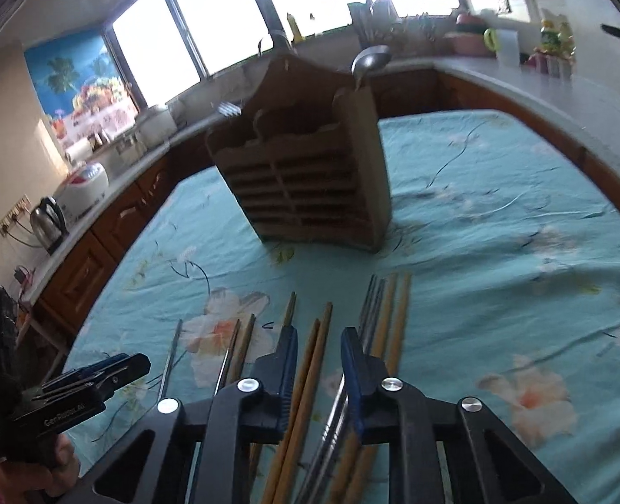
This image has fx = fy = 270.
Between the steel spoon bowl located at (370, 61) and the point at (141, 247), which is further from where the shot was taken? the point at (141, 247)
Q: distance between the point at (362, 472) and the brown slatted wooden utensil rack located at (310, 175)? roughly 0.210 m
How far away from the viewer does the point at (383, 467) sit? roughly 0.109 m
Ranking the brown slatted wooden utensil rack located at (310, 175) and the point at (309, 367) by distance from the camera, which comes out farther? the brown slatted wooden utensil rack located at (310, 175)
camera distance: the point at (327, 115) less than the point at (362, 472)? no
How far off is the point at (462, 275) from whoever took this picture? roughly 0.184 m
